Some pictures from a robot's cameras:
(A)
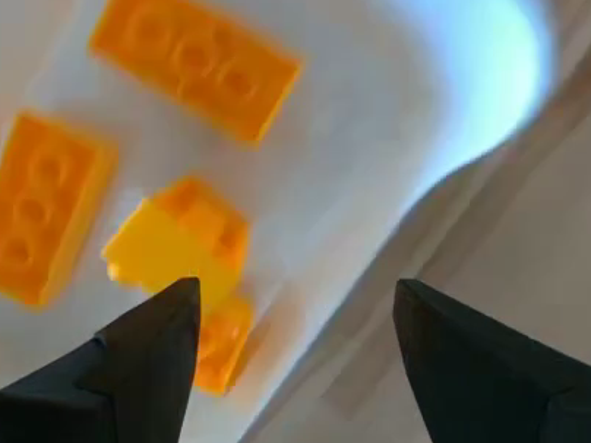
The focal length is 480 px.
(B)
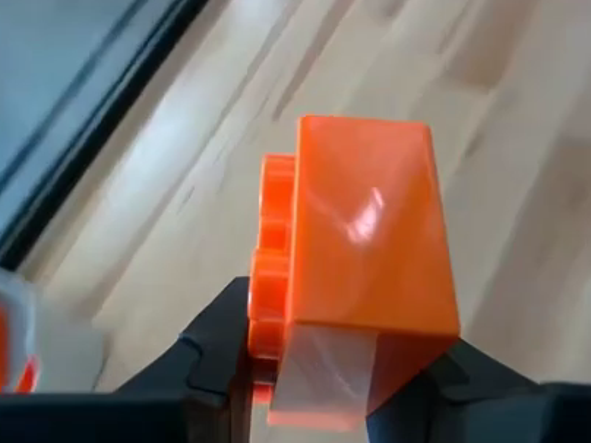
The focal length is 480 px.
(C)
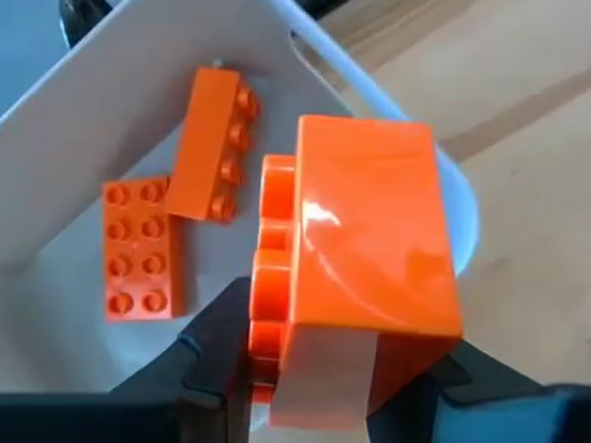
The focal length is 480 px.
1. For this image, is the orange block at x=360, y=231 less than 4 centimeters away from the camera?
no
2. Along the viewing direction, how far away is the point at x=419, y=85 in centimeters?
22.4 centimeters
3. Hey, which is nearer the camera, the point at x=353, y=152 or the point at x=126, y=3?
the point at x=353, y=152
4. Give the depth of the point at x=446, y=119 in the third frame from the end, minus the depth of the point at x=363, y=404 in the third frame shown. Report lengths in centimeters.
10.1 centimeters
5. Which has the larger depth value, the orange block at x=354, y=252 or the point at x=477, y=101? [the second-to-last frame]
the point at x=477, y=101
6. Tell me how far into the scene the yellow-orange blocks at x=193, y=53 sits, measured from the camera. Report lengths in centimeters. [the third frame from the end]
15.6 centimeters
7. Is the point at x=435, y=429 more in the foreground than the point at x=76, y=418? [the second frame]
no
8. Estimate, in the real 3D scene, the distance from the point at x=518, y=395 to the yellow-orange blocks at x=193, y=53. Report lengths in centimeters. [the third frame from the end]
13.6 centimeters
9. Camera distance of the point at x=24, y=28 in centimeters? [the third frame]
130.1 centimeters
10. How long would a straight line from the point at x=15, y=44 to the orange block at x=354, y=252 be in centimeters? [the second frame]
248.3 centimeters
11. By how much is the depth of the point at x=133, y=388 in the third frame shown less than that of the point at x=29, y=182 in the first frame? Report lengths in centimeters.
10.2 centimeters
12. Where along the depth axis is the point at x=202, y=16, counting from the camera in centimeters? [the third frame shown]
18.5 centimeters
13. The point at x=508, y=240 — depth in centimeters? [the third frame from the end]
19.9 centimeters
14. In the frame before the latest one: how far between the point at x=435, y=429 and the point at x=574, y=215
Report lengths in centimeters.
25.7 centimeters
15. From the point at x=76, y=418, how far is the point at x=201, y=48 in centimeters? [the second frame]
43.3 centimeters
